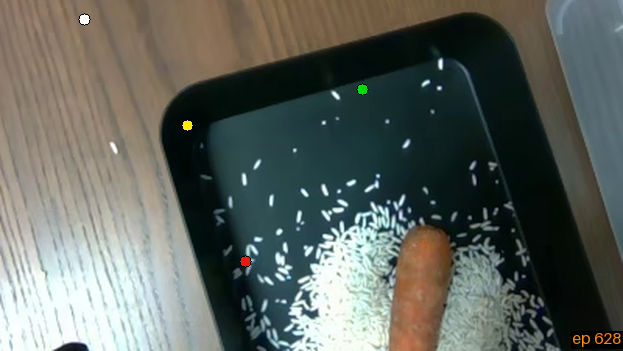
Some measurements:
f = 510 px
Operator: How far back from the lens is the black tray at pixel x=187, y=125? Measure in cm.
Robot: 26.4 cm
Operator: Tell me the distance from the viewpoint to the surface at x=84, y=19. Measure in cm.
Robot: 28.3 cm
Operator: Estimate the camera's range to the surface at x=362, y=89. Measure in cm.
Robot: 29.0 cm
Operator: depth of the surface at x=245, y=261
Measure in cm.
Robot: 27.3 cm
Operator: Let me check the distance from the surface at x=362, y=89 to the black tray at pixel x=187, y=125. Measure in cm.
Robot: 9.9 cm
